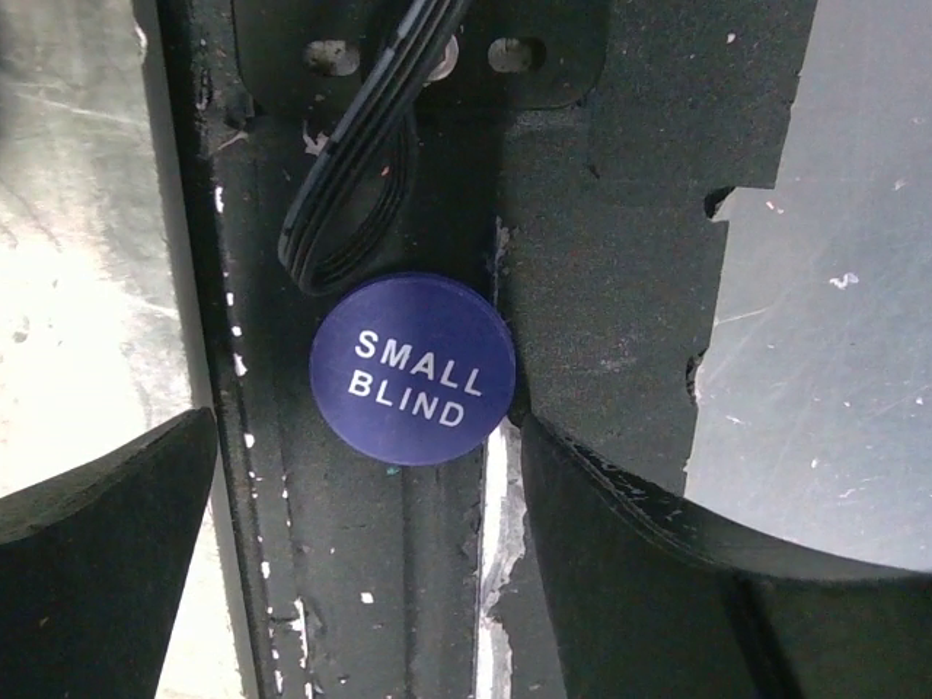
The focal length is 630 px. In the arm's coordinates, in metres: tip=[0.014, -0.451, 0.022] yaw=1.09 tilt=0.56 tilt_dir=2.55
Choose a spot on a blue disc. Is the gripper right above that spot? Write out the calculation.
Blue disc: pixel (412, 370)
Where the gripper would land: (365, 425)
Error right in the picture ≈ 0.010 m
Error up in the picture ≈ 0.014 m
Picture right, in the arm's axes = (cos(yaw), sin(yaw)) = (cos(1.09), sin(1.09)) = (0.462, 0.887)
Picture up, in the arm's axes = (-sin(yaw), cos(yaw)) = (-0.887, 0.462)
Move = error right × picture right + error up × picture up = 0.010 × (0.462, 0.887) + 0.014 × (-0.887, 0.462) = (-0.008, 0.015) m
Target = tip + move = (0.014, -0.451) + (-0.008, 0.015) = (0.006, -0.436) m
Distance to move = √((-0.008)² + 0.015²) = 0.017 m
Lined up (within 0.02 m)? 0.017 < 0.02, so yes
